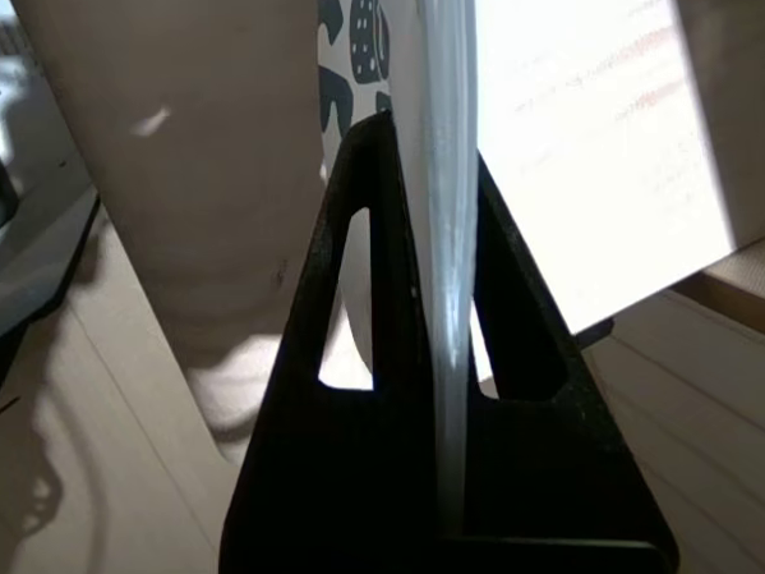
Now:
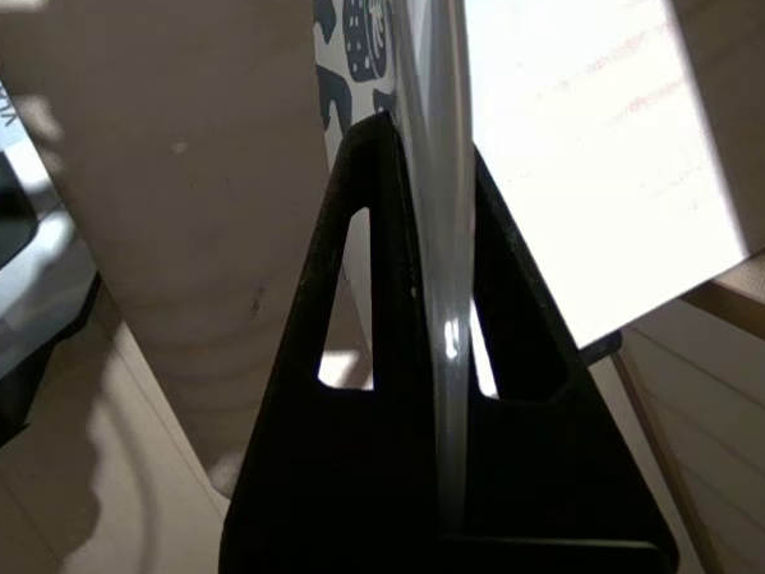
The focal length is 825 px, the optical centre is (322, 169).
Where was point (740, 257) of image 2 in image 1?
[729, 250]
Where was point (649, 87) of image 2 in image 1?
[653, 86]
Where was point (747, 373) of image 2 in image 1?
[704, 370]
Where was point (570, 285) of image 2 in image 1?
[572, 272]
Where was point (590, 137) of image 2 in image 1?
[598, 131]
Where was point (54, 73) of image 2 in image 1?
[95, 49]
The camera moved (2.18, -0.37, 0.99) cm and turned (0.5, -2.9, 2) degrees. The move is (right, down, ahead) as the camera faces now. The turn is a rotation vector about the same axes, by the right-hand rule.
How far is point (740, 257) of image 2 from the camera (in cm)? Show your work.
In image 1: (729, 250)
Lens distortion: small
Without the rotation = (729, 250) rotated by (-0.5, 2.9, -2) degrees = (785, 244)
Parallax in x = 785 - 740 = 45 px
Pixels from centre = 785 - 322 = 463 px
Depth = (focal length * move right - pixels from centre * move ahead) / parallax = (825 * 2.18 - 463 * 0.99) / 45 = (1798.5 - 458.37) / 45 = 1340.13 / 45 = 29.8 cm
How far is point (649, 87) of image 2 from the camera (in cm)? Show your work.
In image 1: (653, 86)
Lens distortion: small
Without the rotation = (653, 86) rotated by (-0.5, 2.9, -2) degrees = (699, 79)
Parallax in x = 699 - 649 = 50 px
Pixels from centre = 699 - 322 = 377 px
Depth = (focal length * move right - pixels from centre * move ahead) / parallax = (825 * 2.18 - 377 * 0.99) / 50 = (1798.5 - 373.23) / 50 = 1425.27 / 50 = 28.5 cm
